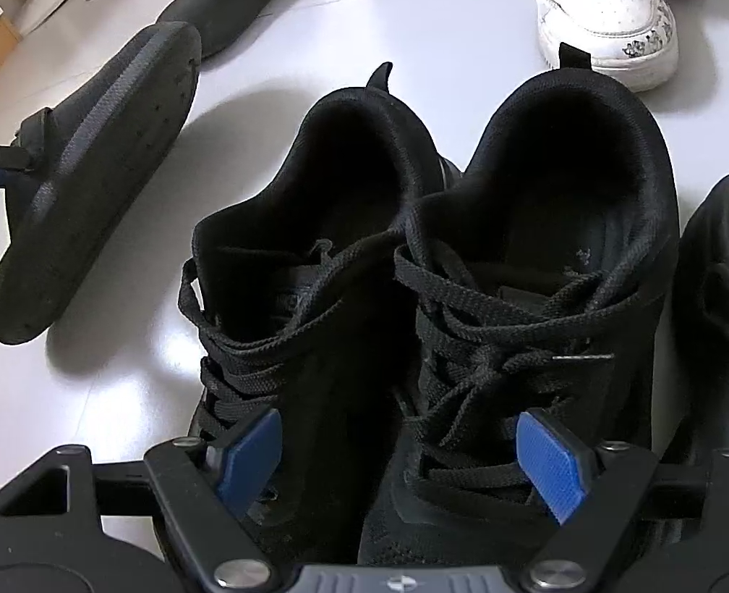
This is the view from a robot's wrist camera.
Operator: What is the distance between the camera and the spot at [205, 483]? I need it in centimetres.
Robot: Close to 8.1 centimetres.
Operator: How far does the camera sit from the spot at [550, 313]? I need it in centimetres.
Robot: The camera is 16.9 centimetres from the spot at [550, 313].
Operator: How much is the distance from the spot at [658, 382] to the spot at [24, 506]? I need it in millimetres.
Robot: About 250 millimetres, straight-line.
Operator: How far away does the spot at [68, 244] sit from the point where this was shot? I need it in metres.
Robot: Roughly 0.351 metres.
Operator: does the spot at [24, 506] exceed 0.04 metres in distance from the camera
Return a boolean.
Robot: True
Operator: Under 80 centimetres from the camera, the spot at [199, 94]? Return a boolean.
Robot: True
